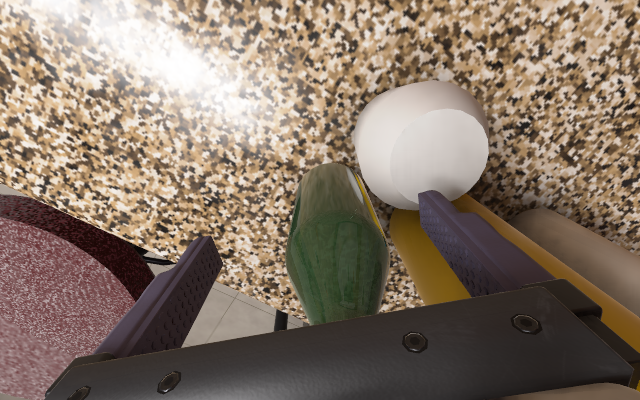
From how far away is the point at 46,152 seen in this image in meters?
0.246

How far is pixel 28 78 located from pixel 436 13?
32.4cm

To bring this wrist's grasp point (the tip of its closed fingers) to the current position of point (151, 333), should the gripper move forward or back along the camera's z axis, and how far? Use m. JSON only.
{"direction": "back", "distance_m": 0.057}

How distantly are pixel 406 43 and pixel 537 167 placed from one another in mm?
170

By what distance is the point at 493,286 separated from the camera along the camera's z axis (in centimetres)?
8.2

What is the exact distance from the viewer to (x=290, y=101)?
235 mm

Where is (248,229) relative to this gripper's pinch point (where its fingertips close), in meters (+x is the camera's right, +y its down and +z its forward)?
(-0.069, 0.013, 0.129)

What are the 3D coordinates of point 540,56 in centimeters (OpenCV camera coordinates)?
(17.8, -11.6, 22.7)

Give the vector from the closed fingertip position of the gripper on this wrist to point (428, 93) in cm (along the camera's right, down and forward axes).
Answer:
(6.7, -8.0, 1.7)

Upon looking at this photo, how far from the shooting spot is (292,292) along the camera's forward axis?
1.024ft

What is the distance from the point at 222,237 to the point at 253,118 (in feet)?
0.404

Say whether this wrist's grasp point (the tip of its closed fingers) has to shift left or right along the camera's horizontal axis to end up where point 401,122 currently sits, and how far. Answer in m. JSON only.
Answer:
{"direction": "right", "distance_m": 0.050}

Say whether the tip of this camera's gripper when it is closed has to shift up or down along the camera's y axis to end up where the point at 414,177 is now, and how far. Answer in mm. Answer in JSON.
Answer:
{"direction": "up", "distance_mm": 30}

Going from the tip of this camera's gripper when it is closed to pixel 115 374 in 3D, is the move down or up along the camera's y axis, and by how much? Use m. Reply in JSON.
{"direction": "down", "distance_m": 0.023}

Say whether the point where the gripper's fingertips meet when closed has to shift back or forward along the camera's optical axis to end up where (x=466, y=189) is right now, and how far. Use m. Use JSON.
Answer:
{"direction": "forward", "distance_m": 0.026}

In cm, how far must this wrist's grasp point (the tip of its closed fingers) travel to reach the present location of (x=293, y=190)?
11.9

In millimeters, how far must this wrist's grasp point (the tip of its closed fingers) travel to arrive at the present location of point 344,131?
123

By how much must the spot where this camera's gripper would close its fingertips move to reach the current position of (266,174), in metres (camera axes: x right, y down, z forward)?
(-0.047, -0.040, 0.107)

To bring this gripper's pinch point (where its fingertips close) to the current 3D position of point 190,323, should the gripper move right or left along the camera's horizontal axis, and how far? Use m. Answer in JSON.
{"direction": "left", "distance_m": 0.052}

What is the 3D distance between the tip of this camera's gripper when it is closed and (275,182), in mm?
122
